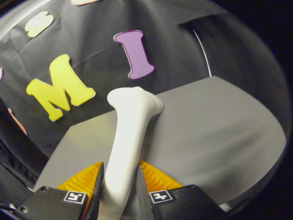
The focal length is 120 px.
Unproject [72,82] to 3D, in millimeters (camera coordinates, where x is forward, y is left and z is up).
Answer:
(476, 360, 168)

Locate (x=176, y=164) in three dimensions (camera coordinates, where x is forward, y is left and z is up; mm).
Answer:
(122, -40, -73)

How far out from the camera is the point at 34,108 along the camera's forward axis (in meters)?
0.45

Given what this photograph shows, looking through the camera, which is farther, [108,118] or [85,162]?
[108,118]

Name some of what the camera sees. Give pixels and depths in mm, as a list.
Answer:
- white garment steamer (126, 144): 126 mm

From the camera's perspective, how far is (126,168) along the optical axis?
0.11 metres

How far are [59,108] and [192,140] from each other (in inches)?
25.79

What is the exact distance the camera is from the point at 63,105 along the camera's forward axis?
51.0 centimetres

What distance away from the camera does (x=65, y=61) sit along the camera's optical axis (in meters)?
0.42

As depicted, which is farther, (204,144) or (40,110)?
(40,110)

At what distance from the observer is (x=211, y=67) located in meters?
0.47

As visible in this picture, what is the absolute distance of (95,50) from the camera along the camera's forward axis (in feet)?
1.45

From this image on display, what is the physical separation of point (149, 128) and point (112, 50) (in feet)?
1.55

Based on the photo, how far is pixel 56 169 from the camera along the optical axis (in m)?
0.16

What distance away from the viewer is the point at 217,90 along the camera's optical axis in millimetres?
228

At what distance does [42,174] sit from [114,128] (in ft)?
0.80

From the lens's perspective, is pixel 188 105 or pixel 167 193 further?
pixel 188 105

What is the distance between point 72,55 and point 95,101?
0.31 m
